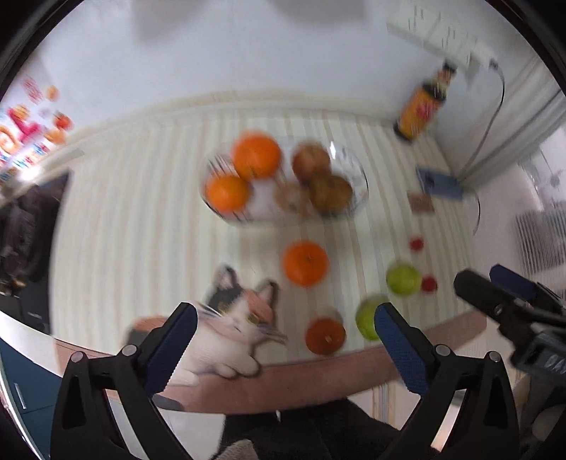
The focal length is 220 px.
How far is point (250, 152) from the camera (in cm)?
28.7
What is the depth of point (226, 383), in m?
0.259
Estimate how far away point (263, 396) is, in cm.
25.8
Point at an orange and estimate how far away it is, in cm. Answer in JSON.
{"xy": [256, 154], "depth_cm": 28.7}
